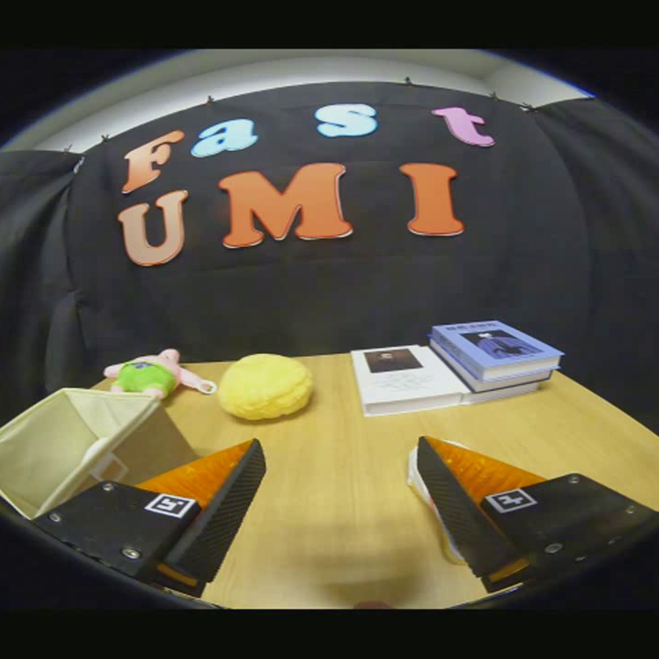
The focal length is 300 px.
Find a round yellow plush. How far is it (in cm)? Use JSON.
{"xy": [264, 390], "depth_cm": 42.5}
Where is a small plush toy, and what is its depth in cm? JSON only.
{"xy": [150, 373], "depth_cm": 48.8}
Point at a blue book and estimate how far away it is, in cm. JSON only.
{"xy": [491, 349], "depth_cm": 47.3}
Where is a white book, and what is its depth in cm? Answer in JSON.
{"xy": [406, 381], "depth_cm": 51.5}
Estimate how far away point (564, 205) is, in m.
0.694
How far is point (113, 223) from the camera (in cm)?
74.7
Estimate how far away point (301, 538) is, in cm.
23.1
